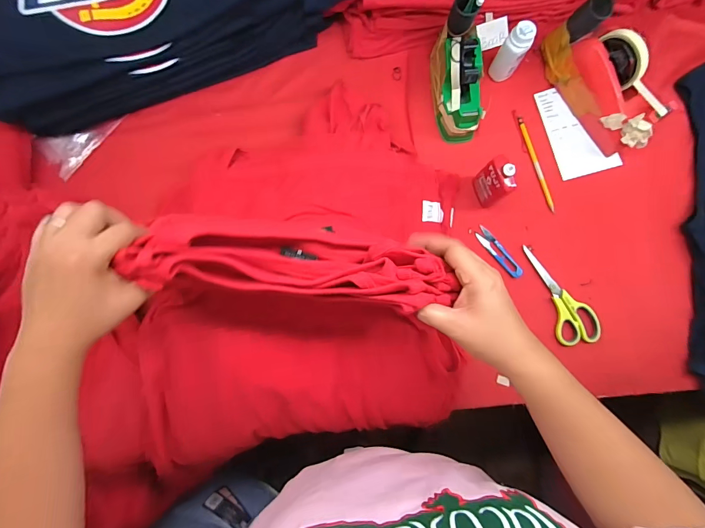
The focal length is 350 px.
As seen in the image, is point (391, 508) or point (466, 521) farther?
point (391, 508)

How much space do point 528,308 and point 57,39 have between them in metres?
0.83

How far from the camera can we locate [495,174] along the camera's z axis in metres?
0.53

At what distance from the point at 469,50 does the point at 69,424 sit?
695 mm

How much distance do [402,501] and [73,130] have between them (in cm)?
74.6

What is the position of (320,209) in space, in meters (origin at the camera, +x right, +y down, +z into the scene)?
(-0.047, -0.080, 0.511)

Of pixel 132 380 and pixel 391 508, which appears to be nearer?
pixel 391 508

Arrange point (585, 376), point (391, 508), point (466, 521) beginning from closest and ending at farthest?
point (466, 521) → point (391, 508) → point (585, 376)

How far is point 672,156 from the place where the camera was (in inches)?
24.39

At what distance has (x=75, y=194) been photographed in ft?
1.83

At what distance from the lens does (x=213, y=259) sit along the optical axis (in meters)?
0.35

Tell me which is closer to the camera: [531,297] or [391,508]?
[391,508]

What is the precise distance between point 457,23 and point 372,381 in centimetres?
57.5

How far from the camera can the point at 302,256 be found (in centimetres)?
38.4

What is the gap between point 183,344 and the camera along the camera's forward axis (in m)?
0.49

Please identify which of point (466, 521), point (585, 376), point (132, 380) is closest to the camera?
point (466, 521)

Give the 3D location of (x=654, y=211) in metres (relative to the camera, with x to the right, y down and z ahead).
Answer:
(0.530, -0.092, 0.619)

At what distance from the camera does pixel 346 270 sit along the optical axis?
36.1 centimetres

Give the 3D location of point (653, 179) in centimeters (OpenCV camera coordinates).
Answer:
(53.9, -15.2, 63.1)

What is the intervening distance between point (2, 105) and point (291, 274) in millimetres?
535

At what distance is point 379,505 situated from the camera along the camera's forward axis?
0.31 metres

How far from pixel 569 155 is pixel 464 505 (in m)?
0.59

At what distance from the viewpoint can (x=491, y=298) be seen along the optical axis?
335 millimetres
